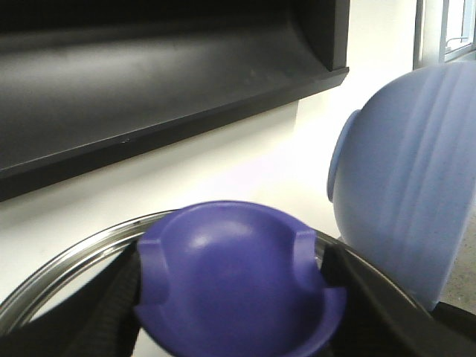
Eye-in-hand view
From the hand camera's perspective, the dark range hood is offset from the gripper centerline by 0.031 m up.
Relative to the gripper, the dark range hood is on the left.
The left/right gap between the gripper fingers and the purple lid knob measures 0.001 m to the left.
